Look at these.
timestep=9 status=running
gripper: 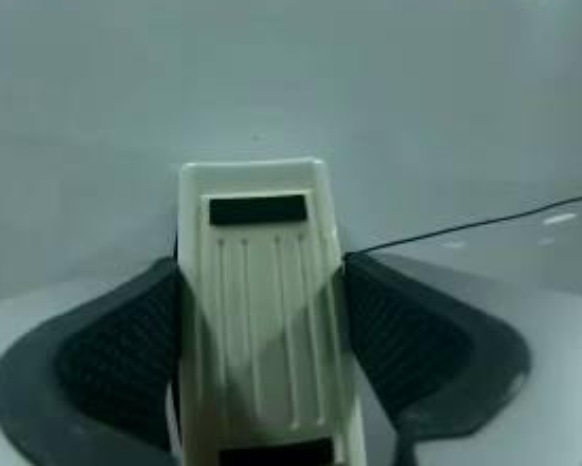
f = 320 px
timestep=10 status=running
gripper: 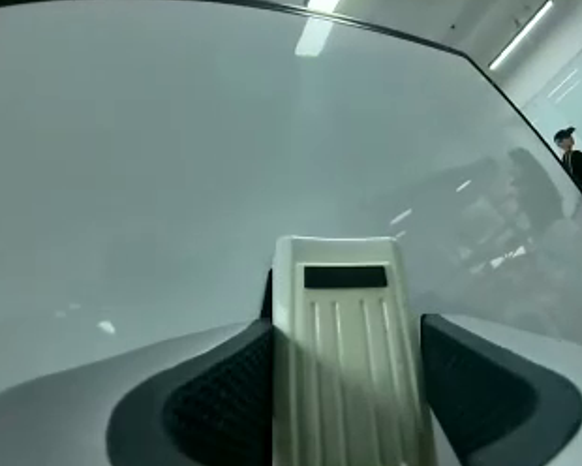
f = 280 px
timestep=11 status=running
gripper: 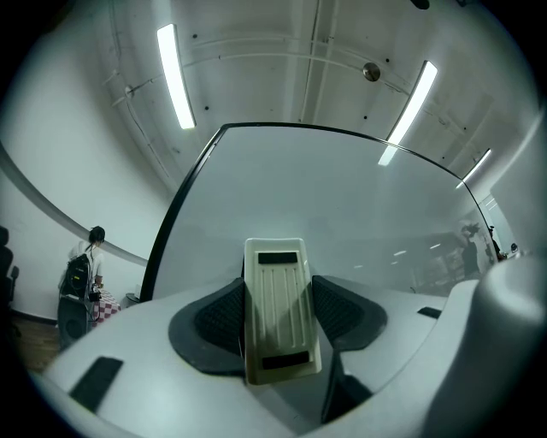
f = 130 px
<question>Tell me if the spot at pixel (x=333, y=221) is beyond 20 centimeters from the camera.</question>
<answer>no</answer>
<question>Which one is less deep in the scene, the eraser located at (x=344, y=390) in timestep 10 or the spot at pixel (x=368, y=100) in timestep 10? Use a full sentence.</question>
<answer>Of the eraser located at (x=344, y=390) in timestep 10 and the spot at pixel (x=368, y=100) in timestep 10, the lower depth value goes to the eraser located at (x=344, y=390) in timestep 10.</answer>
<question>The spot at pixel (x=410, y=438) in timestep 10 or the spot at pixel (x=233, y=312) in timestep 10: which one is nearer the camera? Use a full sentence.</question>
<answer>From the camera's viewpoint, the closer of the spot at pixel (x=410, y=438) in timestep 10 and the spot at pixel (x=233, y=312) in timestep 10 is the spot at pixel (x=410, y=438) in timestep 10.</answer>
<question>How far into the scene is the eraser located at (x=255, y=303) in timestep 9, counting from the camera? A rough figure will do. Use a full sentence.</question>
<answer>From the look of it, the eraser located at (x=255, y=303) in timestep 9 is 10 centimeters from the camera.</answer>
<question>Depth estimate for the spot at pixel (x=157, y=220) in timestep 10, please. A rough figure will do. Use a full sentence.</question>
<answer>The camera's distance to the spot at pixel (x=157, y=220) in timestep 10 comes out to 13 centimeters.</answer>
